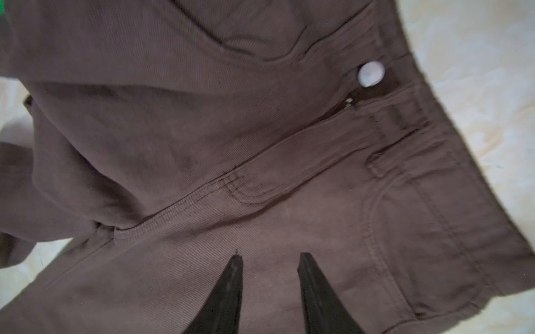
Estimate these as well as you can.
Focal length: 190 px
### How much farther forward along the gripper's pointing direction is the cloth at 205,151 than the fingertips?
104 millimeters

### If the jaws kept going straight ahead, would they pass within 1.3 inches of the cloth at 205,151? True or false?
false

